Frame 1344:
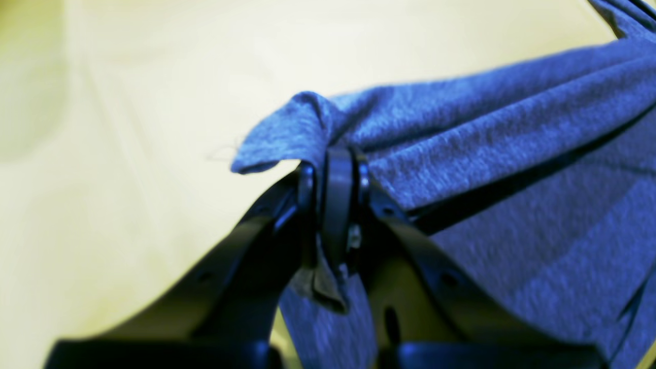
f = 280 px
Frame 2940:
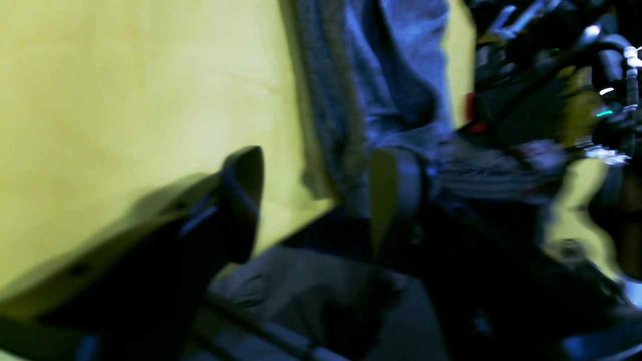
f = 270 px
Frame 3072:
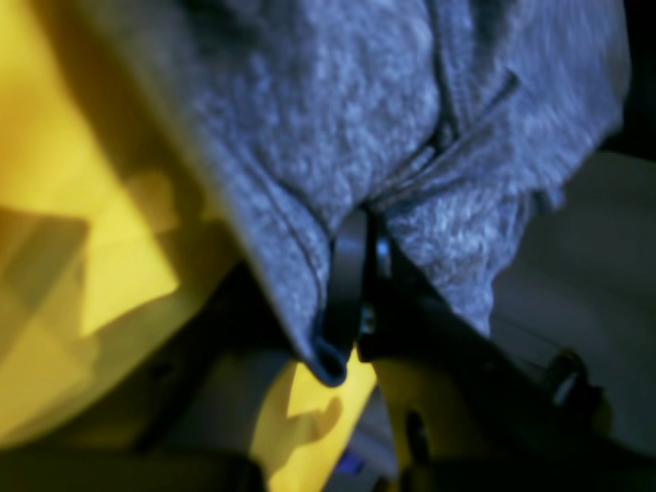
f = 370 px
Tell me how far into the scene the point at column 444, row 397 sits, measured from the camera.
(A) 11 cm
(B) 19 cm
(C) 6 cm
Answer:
C
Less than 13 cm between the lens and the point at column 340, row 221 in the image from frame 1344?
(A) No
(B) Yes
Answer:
B
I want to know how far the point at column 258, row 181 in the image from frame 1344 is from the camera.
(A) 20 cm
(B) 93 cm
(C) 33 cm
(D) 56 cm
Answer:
A
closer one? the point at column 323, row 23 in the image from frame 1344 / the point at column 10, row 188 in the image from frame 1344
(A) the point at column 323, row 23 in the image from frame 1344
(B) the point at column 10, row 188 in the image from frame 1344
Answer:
B
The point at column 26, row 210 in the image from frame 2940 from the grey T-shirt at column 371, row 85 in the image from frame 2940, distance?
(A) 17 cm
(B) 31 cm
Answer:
A
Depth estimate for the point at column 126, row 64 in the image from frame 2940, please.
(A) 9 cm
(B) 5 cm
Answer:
A
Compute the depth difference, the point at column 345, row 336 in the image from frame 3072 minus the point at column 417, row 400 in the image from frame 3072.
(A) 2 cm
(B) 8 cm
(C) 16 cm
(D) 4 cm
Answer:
A
